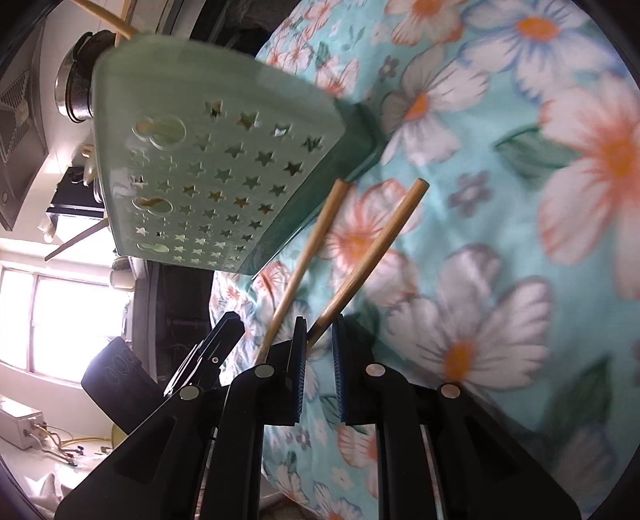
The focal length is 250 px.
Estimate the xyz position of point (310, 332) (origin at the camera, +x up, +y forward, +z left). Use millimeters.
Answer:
(-34, 120, 4)

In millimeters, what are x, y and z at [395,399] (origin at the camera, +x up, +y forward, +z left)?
(-39, 60, -22)

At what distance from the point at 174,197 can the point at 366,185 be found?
0.092m

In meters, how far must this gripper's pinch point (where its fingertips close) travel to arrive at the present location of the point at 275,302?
0.052

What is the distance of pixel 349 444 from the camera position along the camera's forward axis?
0.096m

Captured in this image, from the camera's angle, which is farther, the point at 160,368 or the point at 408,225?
the point at 160,368

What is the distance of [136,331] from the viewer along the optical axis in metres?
0.853

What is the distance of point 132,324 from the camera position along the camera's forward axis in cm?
85.2

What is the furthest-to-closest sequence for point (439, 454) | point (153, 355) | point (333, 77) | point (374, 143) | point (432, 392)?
1. point (153, 355)
2. point (333, 77)
3. point (374, 143)
4. point (432, 392)
5. point (439, 454)

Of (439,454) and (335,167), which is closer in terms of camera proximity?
(439,454)

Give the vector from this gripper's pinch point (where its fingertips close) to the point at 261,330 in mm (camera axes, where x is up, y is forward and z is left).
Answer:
(-16, 57, 45)

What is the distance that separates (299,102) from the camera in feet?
0.240

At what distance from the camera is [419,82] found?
77 mm

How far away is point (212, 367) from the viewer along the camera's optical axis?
0.144m

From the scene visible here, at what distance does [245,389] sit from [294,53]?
0.275m

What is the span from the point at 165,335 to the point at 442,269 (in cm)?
131.5

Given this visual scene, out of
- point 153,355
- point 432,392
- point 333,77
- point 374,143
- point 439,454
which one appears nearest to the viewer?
point 439,454

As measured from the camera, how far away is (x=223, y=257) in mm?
165

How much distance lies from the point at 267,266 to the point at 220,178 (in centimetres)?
9.2

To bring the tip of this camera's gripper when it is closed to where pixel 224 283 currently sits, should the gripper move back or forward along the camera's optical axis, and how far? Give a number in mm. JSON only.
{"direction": "forward", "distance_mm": 140}

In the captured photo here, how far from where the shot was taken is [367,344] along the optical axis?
0.325 feet

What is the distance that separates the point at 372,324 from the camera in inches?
3.85

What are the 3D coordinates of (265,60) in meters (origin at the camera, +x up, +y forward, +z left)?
(0.268, 0.235, 0.069)

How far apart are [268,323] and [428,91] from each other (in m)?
0.174

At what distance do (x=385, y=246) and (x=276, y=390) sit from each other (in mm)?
64

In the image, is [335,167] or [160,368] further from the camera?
[160,368]

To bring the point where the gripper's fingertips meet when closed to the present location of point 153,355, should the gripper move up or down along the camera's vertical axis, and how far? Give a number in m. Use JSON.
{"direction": "down", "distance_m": 0.377}
